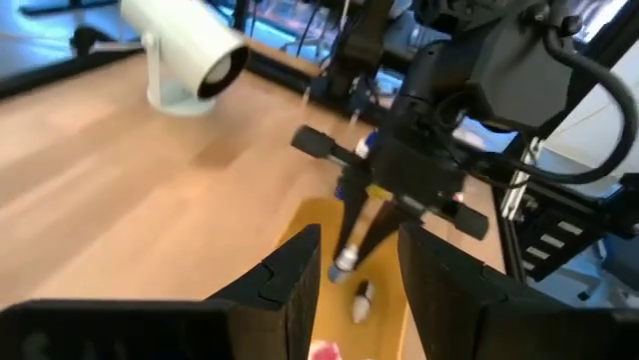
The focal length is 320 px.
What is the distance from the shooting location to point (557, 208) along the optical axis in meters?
0.64

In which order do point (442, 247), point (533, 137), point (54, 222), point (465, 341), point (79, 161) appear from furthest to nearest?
point (533, 137)
point (79, 161)
point (54, 222)
point (442, 247)
point (465, 341)

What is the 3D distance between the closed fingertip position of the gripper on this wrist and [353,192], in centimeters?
16.5

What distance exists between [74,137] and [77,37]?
0.26 metres

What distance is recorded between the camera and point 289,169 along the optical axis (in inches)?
19.36

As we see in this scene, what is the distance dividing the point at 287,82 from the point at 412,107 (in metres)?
0.47

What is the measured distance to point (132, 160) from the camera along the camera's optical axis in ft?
1.35

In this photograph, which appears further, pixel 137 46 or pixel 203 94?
pixel 137 46

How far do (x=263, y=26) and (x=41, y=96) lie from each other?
3.12m

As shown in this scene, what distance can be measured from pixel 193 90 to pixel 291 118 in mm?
192

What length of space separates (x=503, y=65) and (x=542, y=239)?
24.87 inches

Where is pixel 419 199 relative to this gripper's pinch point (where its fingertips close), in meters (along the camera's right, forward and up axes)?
(0.058, 0.116, 0.008)

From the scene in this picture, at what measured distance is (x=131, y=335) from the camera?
0.04 m

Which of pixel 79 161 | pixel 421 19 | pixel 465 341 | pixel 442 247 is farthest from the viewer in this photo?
pixel 79 161

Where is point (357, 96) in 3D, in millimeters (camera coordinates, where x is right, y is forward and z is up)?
(74, 675, 181)

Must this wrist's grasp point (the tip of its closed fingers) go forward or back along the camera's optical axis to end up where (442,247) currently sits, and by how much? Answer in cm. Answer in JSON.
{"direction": "back", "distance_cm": 2.5}

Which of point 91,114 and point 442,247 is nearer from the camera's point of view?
point 442,247

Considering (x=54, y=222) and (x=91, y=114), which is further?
(x=91, y=114)

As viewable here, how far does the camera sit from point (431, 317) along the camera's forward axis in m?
0.07

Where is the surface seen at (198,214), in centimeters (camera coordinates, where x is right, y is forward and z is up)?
(-14.7, 38.1, -3.6)

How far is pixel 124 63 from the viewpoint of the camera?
56.7 cm

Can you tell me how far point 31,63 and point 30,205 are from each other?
2233 millimetres

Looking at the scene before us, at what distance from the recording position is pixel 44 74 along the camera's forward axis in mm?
459

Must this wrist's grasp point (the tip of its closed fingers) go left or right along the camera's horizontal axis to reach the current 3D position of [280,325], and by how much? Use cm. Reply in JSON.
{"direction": "left", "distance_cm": 1.8}

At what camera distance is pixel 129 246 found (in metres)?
0.33

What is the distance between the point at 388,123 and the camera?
10.05 inches

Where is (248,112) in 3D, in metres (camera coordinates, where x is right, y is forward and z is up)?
(-0.132, 0.571, 0.125)
